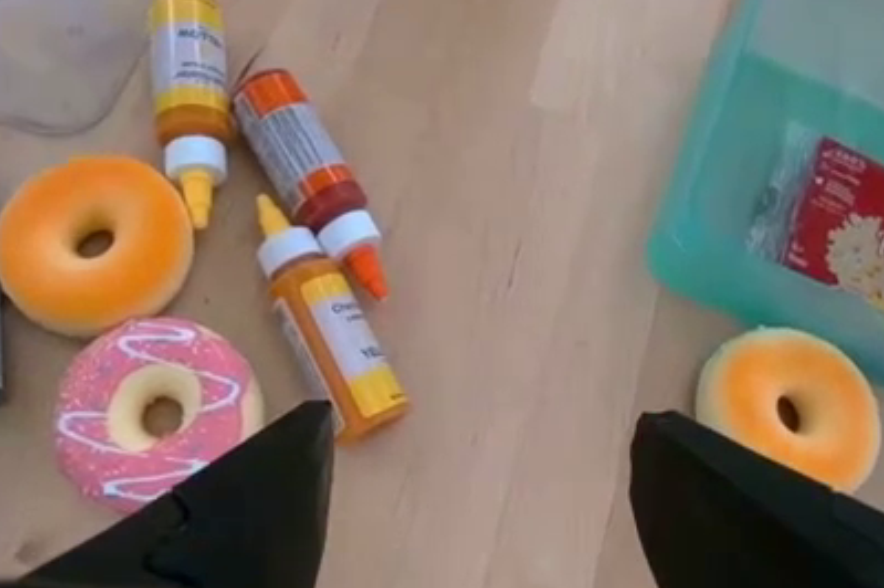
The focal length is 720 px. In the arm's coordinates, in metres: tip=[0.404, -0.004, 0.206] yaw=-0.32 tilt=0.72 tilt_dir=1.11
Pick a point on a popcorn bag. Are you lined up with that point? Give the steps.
Popcorn bag: pixel (856, 226)
Spot straight below the gripper: (381, 522)
Offset right in the image ≈ 0.245 m
Offset up in the image ≈ 0.151 m
Image right, in the arm's axes = (cos(yaw), sin(yaw)) = (cos(-0.32), sin(-0.32)) = (0.949, -0.315)
Image up, in the arm's axes = (-sin(yaw), cos(yaw)) = (0.315, 0.949)
Move = offset right × image right + offset up × image up = 0.245 × (0.949, -0.315) + 0.151 × (0.315, 0.949) = (0.280, 0.066) m
Goal = tip + move = (0.404, -0.004) + (0.280, 0.066) = (0.684, 0.062) m
Length of the move = √(0.280² + 0.066²) = 0.288 m
Lined up (within 0.02 m)? 0.288 ≥ 0.02, so no
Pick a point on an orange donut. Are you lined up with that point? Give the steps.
Orange donut: pixel (80, 292)
Spot straight below the gripper: (381, 522)
Offset right in the image ≈ -0.130 m
Offset up in the image ≈ 0.088 m
Image right, in the arm's axes = (cos(yaw), sin(yaw)) = (cos(-0.32), sin(-0.32)) = (0.949, -0.315)
Image up, in the arm's axes = (-sin(yaw), cos(yaw)) = (0.315, 0.949)
Move = offset right × image right + offset up × image up = -0.130 × (0.949, -0.315) + 0.088 × (0.315, 0.949) = (-0.096, 0.124) m
Goal = tip + move = (0.404, -0.004) + (-0.096, 0.124) = (0.308, 0.120) m
Length of the move = √((-0.096)² + 0.124²) = 0.157 m
Lined up (within 0.02 m)? 0.157 ≥ 0.02, so no
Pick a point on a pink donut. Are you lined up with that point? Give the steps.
Pink donut: pixel (153, 359)
Spot straight below the gripper: (381, 522)
Offset right in the image ≈ -0.097 m
Offset up in the image ≈ 0.062 m
Image right, in the arm's axes = (cos(yaw), sin(yaw)) = (cos(-0.32), sin(-0.32)) = (0.949, -0.315)
Image up, in the arm's axes = (-sin(yaw), cos(yaw)) = (0.315, 0.949)
Move = offset right × image right + offset up × image up = -0.097 × (0.949, -0.315) + 0.062 × (0.315, 0.949) = (-0.073, 0.089) m
Goal = tip + move = (0.404, -0.004) + (-0.073, 0.089) = (0.331, 0.085) m
Length of the move = √((-0.073)² + 0.089²) = 0.115 m
Lined up (within 0.02 m)? 0.115 ≥ 0.02, so no
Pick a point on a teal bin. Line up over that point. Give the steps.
Teal bin: pixel (851, 58)
Spot straight below the gripper: (381, 522)
Offset right in the image ≈ 0.257 m
Offset up in the image ≈ 0.252 m
Image right, in the arm's axes = (cos(yaw), sin(yaw)) = (cos(-0.32), sin(-0.32)) = (0.949, -0.315)
Image up, in the arm's axes = (-sin(yaw), cos(yaw)) = (0.315, 0.949)
Move = offset right × image right + offset up × image up = 0.257 × (0.949, -0.315) + 0.252 × (0.315, 0.949) = (0.323, 0.158) m
Goal = tip + move = (0.404, -0.004) + (0.323, 0.158) = (0.727, 0.154) m
Length of the move = √(0.323² + 0.158²) = 0.360 m
Already lined up (within 0.02 m)? 0.360 ≥ 0.02, so no
